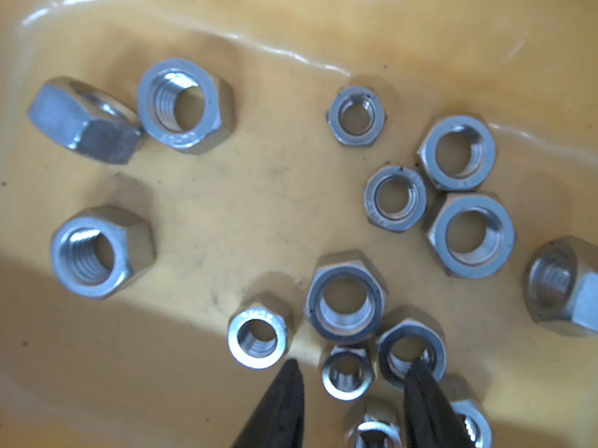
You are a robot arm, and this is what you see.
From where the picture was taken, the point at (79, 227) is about 11cm away.
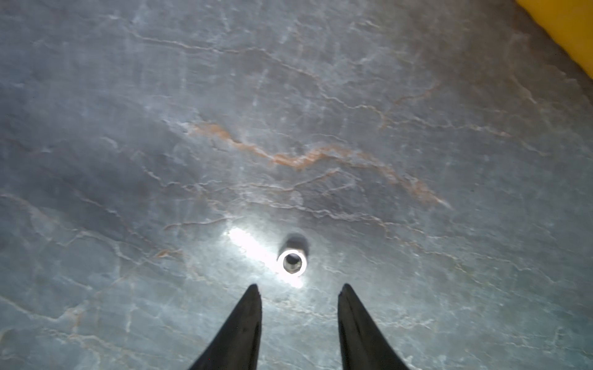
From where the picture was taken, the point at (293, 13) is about 12cm away.
